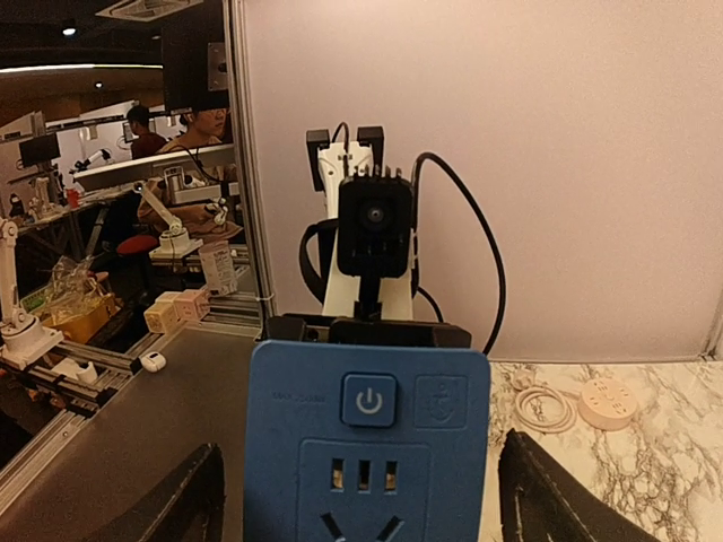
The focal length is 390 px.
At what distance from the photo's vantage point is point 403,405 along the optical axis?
0.085 m

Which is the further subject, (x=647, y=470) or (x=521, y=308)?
(x=521, y=308)

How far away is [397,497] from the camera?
7.9 centimetres

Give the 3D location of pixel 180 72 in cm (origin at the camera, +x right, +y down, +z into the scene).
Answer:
(-37.9, -42.9, 72.7)

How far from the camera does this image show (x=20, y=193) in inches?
90.93

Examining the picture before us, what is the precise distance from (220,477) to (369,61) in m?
0.650

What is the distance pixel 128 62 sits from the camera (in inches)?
145.40

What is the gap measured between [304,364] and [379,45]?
2.079 feet

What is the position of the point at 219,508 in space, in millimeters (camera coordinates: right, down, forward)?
(-35, 64, 87)

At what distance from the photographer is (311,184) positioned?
0.704 metres

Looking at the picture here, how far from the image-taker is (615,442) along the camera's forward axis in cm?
45.4

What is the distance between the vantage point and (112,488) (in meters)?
0.425

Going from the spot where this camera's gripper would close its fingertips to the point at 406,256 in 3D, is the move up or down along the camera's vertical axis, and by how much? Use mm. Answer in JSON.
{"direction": "up", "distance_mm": 58}

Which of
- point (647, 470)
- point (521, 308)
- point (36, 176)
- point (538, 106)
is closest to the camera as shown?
point (647, 470)

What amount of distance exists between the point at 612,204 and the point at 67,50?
4.991 meters

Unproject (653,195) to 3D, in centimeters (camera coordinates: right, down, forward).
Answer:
(55.8, -13.4, 56.7)

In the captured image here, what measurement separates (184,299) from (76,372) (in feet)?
1.032

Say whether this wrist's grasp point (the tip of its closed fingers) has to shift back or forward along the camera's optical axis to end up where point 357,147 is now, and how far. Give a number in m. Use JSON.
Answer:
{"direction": "forward", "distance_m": 0.338}

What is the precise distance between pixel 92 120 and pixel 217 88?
11.511ft

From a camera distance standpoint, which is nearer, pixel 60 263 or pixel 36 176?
pixel 60 263

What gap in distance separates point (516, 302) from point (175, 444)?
2.137 feet

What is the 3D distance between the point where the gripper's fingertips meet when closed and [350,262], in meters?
0.115

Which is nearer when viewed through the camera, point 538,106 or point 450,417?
point 450,417

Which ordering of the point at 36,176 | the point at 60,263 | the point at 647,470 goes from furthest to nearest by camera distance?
1. the point at 36,176
2. the point at 60,263
3. the point at 647,470

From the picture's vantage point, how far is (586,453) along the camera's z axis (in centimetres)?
44.7

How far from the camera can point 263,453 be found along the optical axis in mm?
84

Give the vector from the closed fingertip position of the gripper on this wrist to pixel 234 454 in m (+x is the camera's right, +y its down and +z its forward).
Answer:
(-0.173, 0.218, 0.413)
